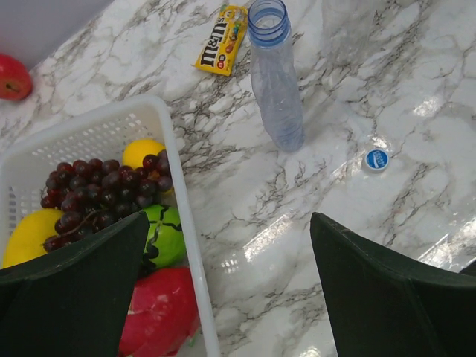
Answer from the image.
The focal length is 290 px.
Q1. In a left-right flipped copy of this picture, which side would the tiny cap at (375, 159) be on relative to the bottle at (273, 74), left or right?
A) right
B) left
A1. B

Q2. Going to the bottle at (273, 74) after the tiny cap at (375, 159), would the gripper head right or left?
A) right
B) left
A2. B

